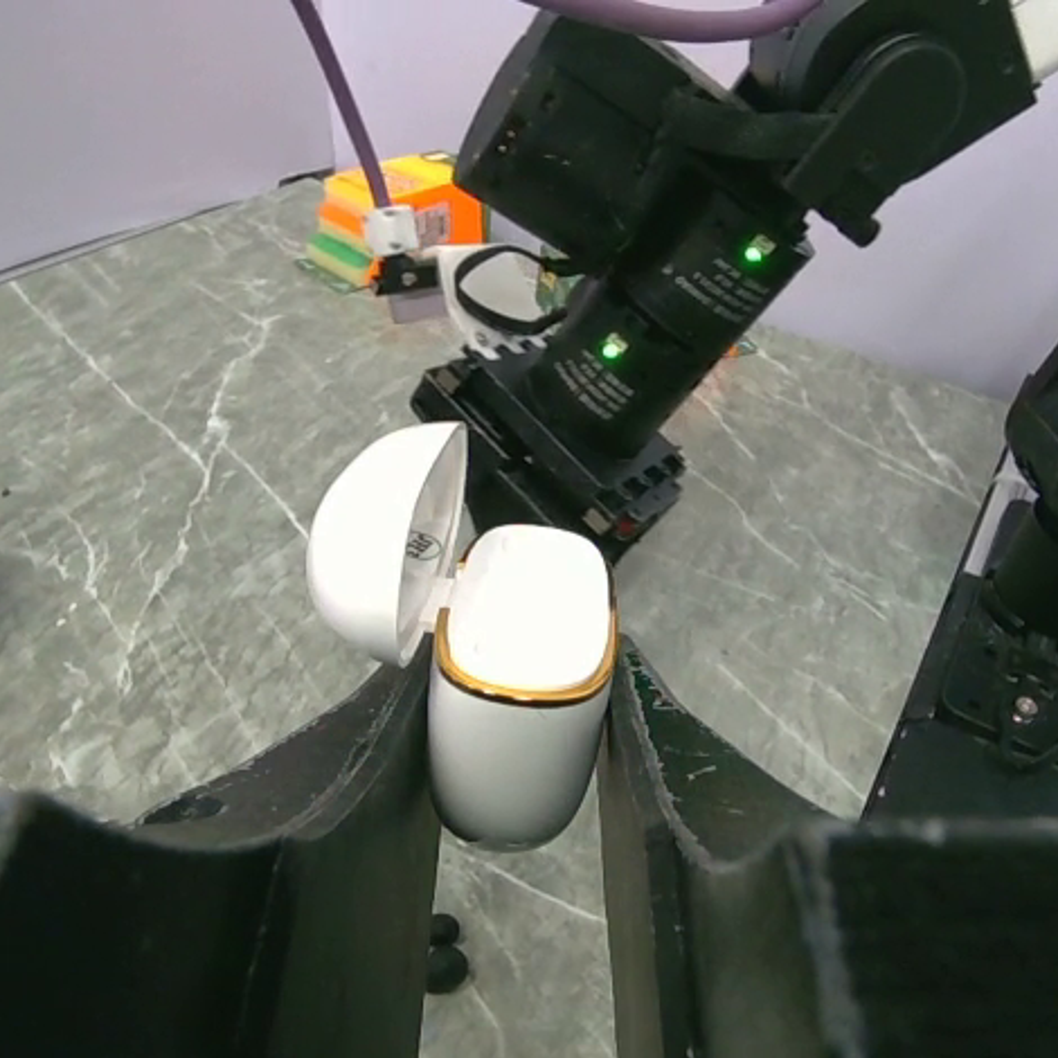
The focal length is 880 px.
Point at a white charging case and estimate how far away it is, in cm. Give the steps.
Position in the image: (518, 617)
Opposite edges: (376, 441), (583, 792)
Size in the image = √((583 - 376)² + (792 - 441)²) = 407 px
Actual size ≈ 5.3 cm
Distance from the camera = focal length · actual size / size in the image = 880 · 5.3 / 407 = 11.5 cm
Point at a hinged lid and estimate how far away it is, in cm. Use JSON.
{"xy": [390, 516], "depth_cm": 10.7}
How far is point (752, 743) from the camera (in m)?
0.398
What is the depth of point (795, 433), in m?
0.599
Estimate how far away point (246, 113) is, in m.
0.828
